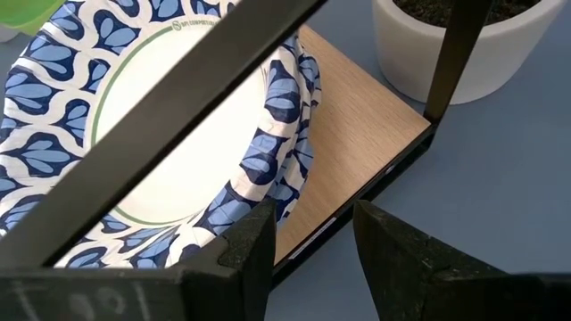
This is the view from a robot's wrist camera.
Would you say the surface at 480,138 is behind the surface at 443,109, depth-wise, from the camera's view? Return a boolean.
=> true
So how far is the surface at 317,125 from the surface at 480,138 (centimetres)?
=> 11.1 centimeters
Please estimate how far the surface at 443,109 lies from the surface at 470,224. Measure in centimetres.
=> 8.8 centimeters
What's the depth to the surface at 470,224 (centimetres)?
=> 18.2 centimeters
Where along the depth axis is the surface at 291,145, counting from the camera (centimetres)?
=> 12.1 centimeters
